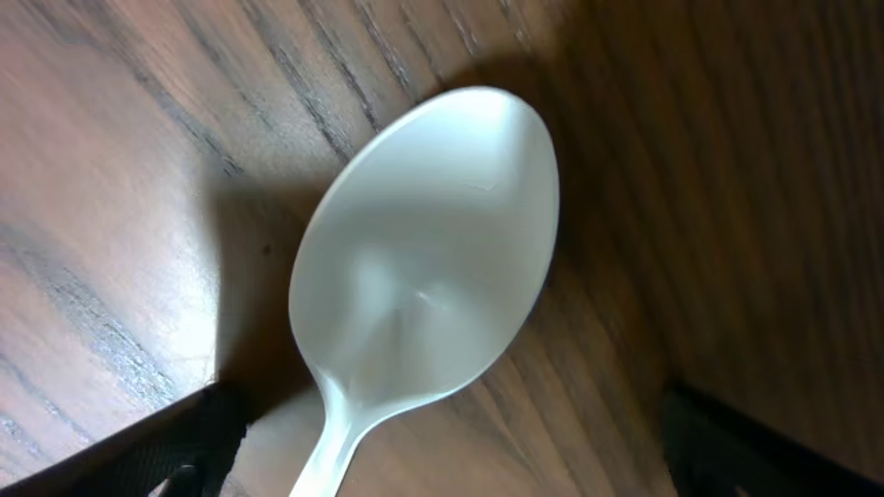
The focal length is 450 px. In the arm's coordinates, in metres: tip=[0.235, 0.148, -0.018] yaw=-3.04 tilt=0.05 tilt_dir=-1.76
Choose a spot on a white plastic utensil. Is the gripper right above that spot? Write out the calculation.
White plastic utensil: at (424, 253)
Going straight down, the gripper lands at: (440, 407)
Error right in the image ≈ -0.002 m
Error up in the image ≈ 0.038 m
Image right, in the arm's axes = (cos(yaw), sin(yaw)) = (cos(-3.04), sin(-3.04)) = (-0.995, -0.101)
Image up, in the arm's axes = (-sin(yaw), cos(yaw)) = (0.101, -0.995)
Move = error right · image right + error up · image up = -0.002 · (-0.995, -0.101) + 0.038 · (0.101, -0.995) = (0.006, -0.038) m
New position = tip + move = (0.235, 0.148) + (0.006, -0.038) = (0.241, 0.110) m
Distance to move = √(0.006² + (-0.038)²) = 0.038 m
Lined up (within 0.02 m)? 0.038 ≥ 0.02, so no
